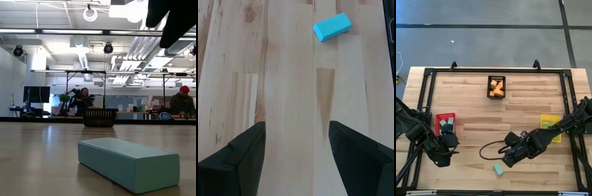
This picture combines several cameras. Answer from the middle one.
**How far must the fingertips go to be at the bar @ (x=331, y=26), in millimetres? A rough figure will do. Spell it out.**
Two hundred fifty millimetres.

